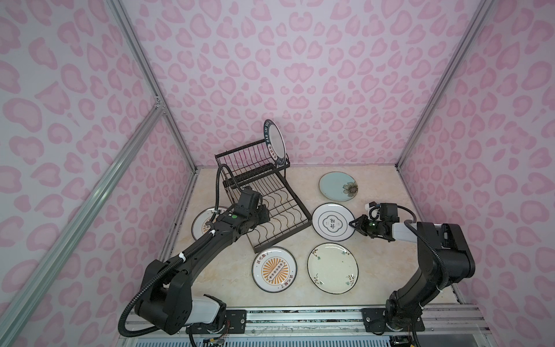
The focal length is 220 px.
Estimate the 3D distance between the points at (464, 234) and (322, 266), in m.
0.564
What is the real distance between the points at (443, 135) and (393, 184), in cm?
31.3
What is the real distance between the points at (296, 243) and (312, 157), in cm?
50.8
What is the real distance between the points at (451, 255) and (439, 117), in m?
0.720
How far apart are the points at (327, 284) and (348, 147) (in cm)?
70.1
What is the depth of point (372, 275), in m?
0.854
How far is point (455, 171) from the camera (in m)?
0.885
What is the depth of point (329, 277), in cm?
84.2
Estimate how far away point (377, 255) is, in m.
0.899
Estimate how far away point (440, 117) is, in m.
0.949
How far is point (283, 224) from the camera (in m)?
0.980
